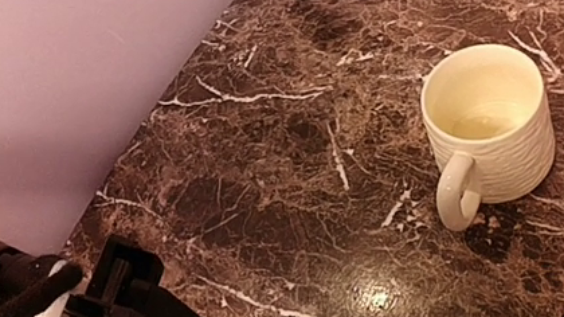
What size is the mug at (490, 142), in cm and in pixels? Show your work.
Actual size ≈ 12.0 cm
Edge pixels: (476, 46), (500, 202)
Size in the image = sqrt((500 - 476)^2 + (202 - 46)^2) = 158 px
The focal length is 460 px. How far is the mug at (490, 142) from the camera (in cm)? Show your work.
Distance = focal length * actual size / size in the image = 460 * 12.0 / 158 = 34.9 cm
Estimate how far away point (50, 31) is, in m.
0.549
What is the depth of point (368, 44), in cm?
51.7
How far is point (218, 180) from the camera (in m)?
0.504
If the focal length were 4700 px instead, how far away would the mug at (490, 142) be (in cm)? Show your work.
Distance = focal length * actual size / size in the image = 4700 * 12.0 / 158 = 357.0 cm
